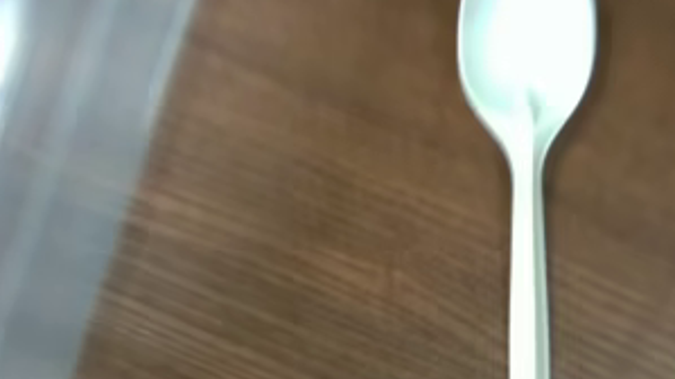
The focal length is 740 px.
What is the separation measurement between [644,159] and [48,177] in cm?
16.4

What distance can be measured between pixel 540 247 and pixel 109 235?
0.388 feet

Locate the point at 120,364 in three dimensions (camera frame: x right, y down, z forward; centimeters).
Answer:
(-5.9, 4.8, 20.8)

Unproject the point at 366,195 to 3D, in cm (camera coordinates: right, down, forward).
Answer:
(0.9, 0.2, 20.4)

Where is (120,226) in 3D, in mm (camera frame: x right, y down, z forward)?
(-58, 10, 208)

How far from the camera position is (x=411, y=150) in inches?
7.99

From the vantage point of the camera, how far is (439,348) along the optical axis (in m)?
0.203

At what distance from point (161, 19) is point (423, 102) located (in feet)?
0.242

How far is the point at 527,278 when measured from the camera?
19.7 centimetres

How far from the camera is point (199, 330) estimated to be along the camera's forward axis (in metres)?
0.207

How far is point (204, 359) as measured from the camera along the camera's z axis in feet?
0.679

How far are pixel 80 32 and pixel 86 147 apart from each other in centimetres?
3.1

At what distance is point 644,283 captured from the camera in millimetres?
199

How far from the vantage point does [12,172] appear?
0.685 ft

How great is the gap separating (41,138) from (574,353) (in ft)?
0.519

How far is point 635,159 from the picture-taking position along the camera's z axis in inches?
7.85

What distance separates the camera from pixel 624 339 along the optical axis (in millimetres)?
200
